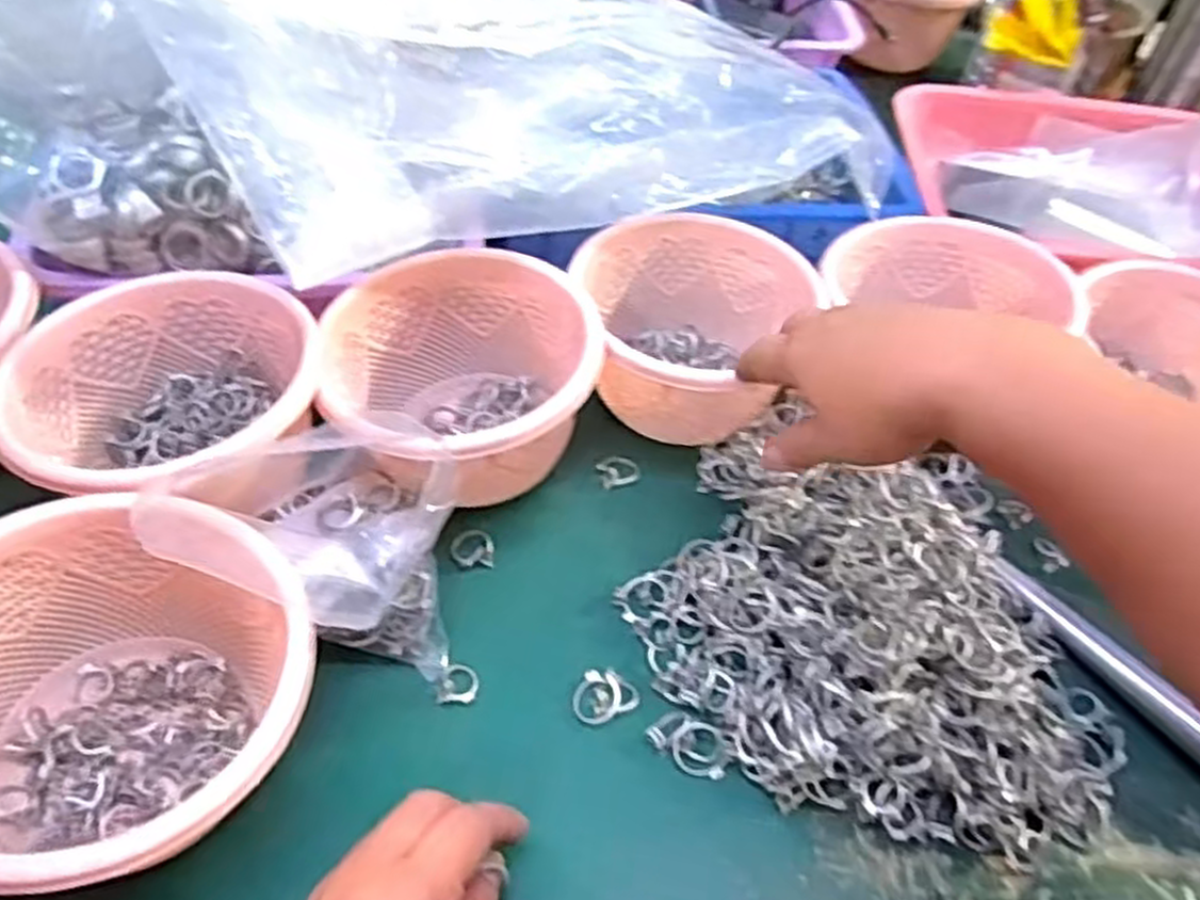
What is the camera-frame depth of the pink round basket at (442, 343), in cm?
47.3
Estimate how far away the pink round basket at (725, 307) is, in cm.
52.0
